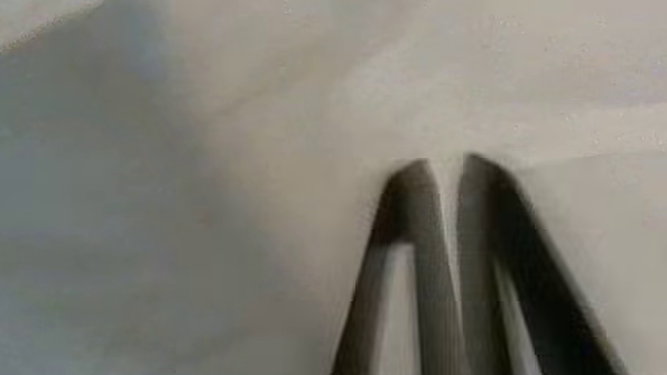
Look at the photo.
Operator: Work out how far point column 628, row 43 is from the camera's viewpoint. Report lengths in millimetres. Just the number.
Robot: 511
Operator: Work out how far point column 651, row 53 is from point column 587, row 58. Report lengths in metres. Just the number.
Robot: 0.046
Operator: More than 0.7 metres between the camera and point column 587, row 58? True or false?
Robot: False
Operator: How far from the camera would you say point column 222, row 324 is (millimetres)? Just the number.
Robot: 355
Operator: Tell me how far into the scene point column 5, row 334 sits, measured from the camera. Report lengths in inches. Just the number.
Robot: 12.9
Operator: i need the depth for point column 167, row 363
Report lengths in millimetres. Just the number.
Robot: 330
